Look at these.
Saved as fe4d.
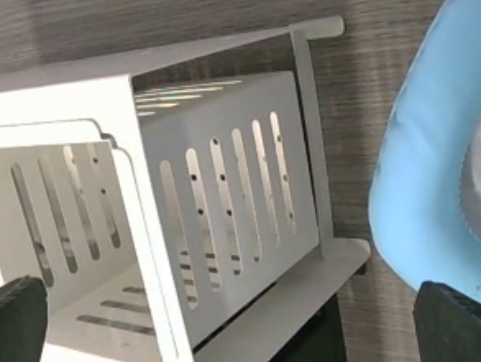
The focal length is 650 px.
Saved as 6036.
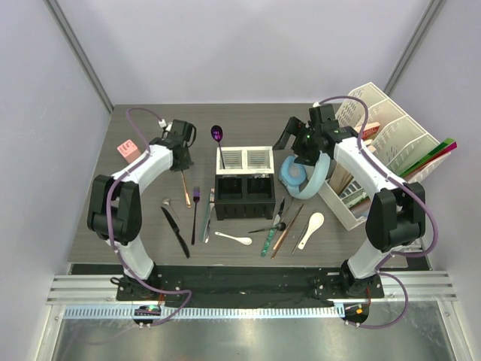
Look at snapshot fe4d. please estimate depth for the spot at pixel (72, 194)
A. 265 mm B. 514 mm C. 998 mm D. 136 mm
A
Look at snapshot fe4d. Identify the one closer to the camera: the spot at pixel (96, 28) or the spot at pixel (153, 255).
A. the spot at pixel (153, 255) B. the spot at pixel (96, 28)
A
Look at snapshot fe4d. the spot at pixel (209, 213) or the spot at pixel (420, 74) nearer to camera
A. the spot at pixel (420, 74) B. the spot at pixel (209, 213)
A
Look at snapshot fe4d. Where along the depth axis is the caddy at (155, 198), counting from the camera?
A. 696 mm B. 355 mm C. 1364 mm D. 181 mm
D
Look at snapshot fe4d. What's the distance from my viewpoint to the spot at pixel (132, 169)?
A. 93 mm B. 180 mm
B
